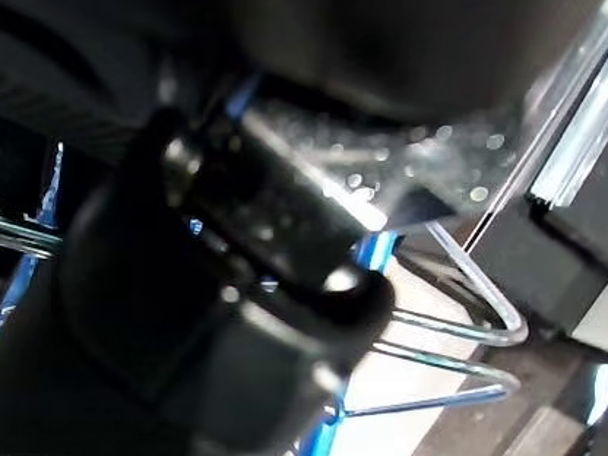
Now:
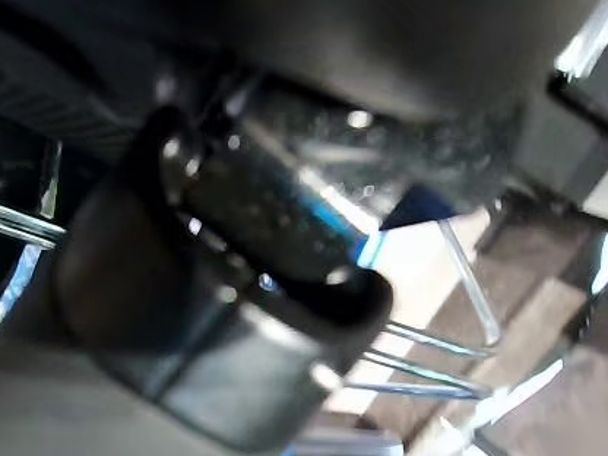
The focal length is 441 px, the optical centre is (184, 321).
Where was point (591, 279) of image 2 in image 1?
[586, 410]
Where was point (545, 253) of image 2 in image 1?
[538, 379]
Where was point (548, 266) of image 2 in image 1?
[542, 393]
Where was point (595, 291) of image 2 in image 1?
[592, 423]
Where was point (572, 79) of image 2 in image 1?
[553, 208]
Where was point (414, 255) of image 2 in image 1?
[404, 369]
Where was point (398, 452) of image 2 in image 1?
out of view
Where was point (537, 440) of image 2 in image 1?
out of view
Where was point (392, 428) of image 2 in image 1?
out of view
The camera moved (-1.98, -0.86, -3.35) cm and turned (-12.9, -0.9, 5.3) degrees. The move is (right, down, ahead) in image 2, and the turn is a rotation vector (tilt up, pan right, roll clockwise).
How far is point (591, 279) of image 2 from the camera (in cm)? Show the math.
In image 1: (586, 410)
Lens distortion: small
Without the rotation = (586, 410) rotated by (12.9, 0.9, -5.3) degrees = (597, 272)
Shift in y = 272 − 279 = -7 px, too small to triangulate
Estimated depth ≈ 85.0 cm
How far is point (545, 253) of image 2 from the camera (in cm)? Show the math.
In image 1: (538, 379)
Lens distortion: small
Without the rotation = (538, 379) rotated by (12.9, 0.9, -5.3) degrees = (550, 246)
Shift in y = 246 − 253 = -7 px, too small to triangulate
Estimated depth ≈ 82.7 cm
